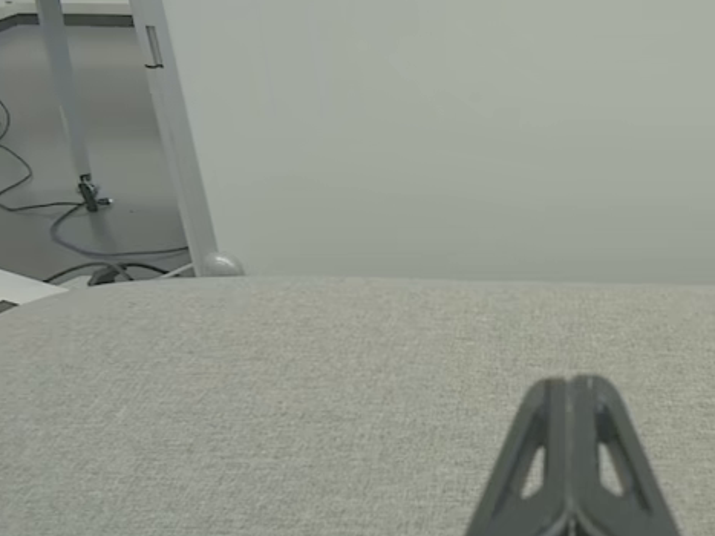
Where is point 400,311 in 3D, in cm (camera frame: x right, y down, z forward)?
(2.3, 2.3, 40.7)

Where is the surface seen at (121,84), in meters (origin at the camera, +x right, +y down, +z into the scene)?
(-0.571, -0.452, 2.114)

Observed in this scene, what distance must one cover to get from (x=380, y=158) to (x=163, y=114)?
0.606ft

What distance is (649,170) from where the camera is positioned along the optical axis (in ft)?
1.907

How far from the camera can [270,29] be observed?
62.8 centimetres

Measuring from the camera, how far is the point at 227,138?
0.683 m

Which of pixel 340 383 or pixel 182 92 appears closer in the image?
pixel 340 383

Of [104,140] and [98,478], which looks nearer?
[98,478]

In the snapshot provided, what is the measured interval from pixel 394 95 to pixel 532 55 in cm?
11.4

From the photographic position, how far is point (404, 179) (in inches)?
25.58

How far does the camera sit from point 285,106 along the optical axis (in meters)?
0.654

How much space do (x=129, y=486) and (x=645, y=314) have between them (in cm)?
25.5

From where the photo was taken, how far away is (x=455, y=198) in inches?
25.34

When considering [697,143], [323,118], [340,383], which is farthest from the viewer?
[323,118]

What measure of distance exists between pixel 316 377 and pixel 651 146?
0.364 meters

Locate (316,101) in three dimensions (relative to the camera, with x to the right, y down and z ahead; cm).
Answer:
(-3.0, -13.3, 64.3)

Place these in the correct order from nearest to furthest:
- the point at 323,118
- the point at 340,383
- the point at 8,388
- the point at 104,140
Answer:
the point at 340,383
the point at 8,388
the point at 323,118
the point at 104,140

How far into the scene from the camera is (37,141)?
68.83 inches

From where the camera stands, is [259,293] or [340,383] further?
[259,293]

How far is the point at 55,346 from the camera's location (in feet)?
1.367

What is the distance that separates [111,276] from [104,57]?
4.664ft

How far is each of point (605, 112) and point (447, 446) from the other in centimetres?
37.2

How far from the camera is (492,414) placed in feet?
1.025
